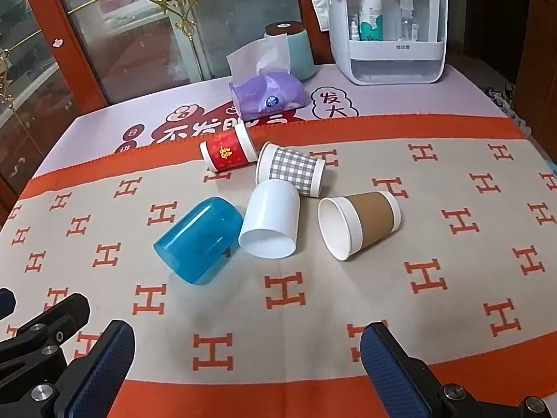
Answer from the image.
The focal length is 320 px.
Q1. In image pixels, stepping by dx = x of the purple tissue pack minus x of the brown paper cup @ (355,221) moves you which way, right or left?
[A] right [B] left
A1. B

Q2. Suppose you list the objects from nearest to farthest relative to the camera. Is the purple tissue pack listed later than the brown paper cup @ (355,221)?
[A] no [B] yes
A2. B

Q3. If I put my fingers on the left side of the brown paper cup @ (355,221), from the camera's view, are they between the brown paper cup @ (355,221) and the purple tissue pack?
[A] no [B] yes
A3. B

